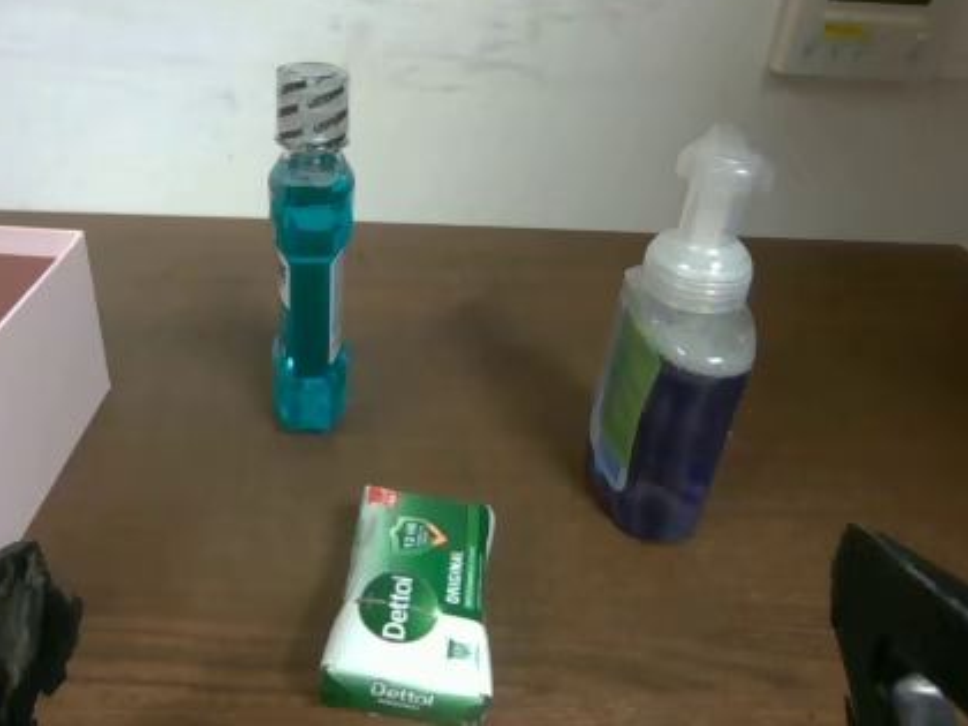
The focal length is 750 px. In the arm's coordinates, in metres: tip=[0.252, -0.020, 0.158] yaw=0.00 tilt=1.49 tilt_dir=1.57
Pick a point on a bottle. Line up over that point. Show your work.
Bottle: pixel (674, 383)
Where the gripper would land: below the picture
Offset right in the picture: about 0.109 m
Offset up in the picture: about 0.181 m
Picture right, in the arm's axes = (cos(yaw), sin(yaw)) = (cos(0.00), sin(0.00)) = (1.000, 0.000)
Picture up, in the arm's axes = (-sin(yaw), cos(yaw)) = (0.000, 1.000)
Move = offset right * picture right + offset up * picture up = 0.109 * (1.000, 0.000) + 0.181 * (0.000, 1.000) = (0.109, 0.181) m
Goal = tip + move = (0.252, -0.020) + (0.109, 0.181) = (0.361, 0.161) m
Length of the move = sqrt(0.109^2 + 0.181^2) = 0.211 m
Lined up before the move (within 0.02 m)? 0.211 >= 0.02, so no
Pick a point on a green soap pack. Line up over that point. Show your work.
Green soap pack: pixel (406, 658)
Where the gripper would land: below the picture
Offset right in the picture: about 0.006 m
Offset up in the picture: about 0.091 m
Picture right, in the arm's axes = (cos(yaw), sin(yaw)) = (cos(0.00), sin(0.00)) = (1.000, 0.000)
Picture up, in the arm's axes = (-sin(yaw), cos(yaw)) = (0.000, 1.000)
Move = offset right * picture right + offset up * picture up = 0.006 * (1.000, 0.000) + 0.091 * (0.000, 1.000) = (0.006, 0.091) m
Goal = tip + move = (0.252, -0.020) + (0.006, 0.091) = (0.258, 0.071) m
Length of the move = sqrt(0.006^2 + 0.091^2) = 0.091 m
Lined up before the move (within 0.02 m)? 0.091 >= 0.02, so no
